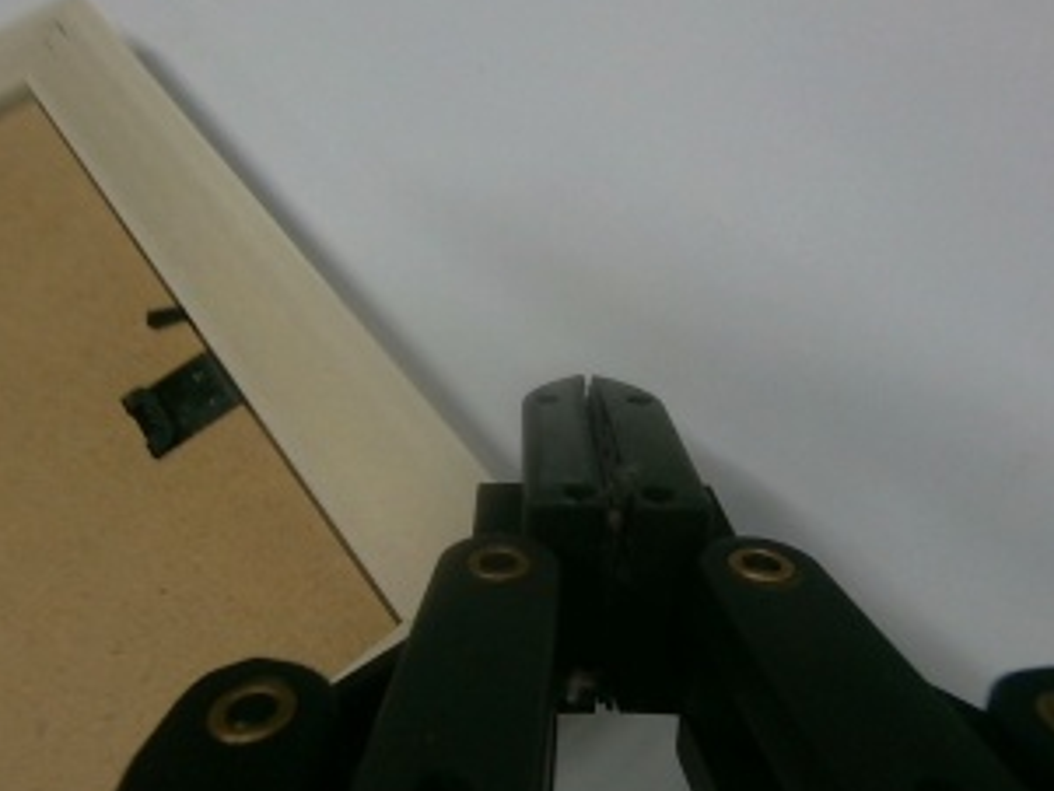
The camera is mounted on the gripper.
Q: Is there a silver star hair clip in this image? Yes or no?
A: No.
